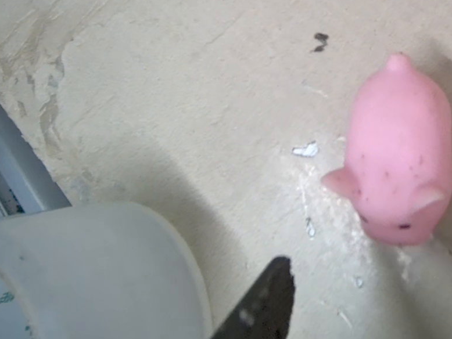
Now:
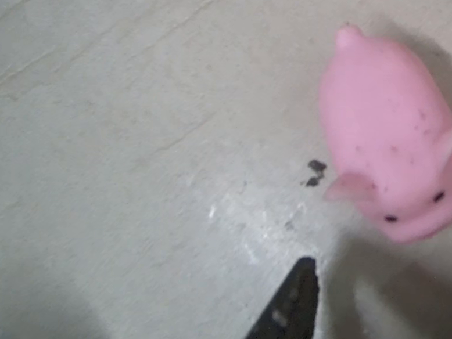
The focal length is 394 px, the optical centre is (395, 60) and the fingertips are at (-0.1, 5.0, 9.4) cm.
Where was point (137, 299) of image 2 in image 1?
[202, 149]
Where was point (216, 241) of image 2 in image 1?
[252, 102]
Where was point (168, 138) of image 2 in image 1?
[212, 35]
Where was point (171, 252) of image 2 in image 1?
[222, 113]
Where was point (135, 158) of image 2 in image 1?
[191, 53]
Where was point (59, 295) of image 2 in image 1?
[149, 153]
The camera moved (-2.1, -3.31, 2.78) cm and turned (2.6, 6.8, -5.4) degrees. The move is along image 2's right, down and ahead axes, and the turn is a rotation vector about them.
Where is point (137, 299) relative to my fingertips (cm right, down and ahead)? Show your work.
In image 1: (202, 149)
Lens distortion: small
Without the rotation = (202, 149) rotated by (-2.6, -6.8, 5.4) degrees = (128, 153)
Shift in y = 153 − 299 = -146 px
Pixels from centre = 153 − 60 = 93 px
Depth = (focal length × move down − pixels from centre × move ahead) ÷ shift = (394 × (-3.31) − 93 × 2.78) ÷ (-146) = (-1304.14 − 258.54) ÷ (-146) = -1562.68 ÷ (-146) = 10.7 cm
Right of the camera ≈ -7.0 cm
Down from the camera ≈ 6.1 cm
Offset = (right, down, depth) − fingertips = (-7.0, 6.1, 10.7) − (-0.1, 5.0, 9.4) = (-6.9, 1.1, 1.3) cm
Between the fingers? no
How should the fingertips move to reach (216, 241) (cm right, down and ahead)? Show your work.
In image 1: (252, 102)
Lens distortion: small
Without the rotation = (252, 102) rotated by (-2.6, -6.8, 5.4) degrees = (191, 106)
Shift in y = 106 − 241 = -135 px
Pixels from centre = 106 − 60 = 46 px
Depth = (focal length × move down − pixels from centre × move ahead) ÷ shift = (394 × (-3.31) − 46 × 2.78) ÷ (-135) = (-1304.14 − 127.88) ÷ (-135) = -1432.02 ÷ (-135) = 10.6 cm
Right of the camera ≈ -4.8 cm
Down from the camera ≈ 4.6 cm
Offset = (right, down, depth) − fingertips = (-4.8, 4.6, 10.6) − (-0.1, 5.0, 9.4) = (-4.7, -0.4, 1.2) cm
Between the fingers? maybe
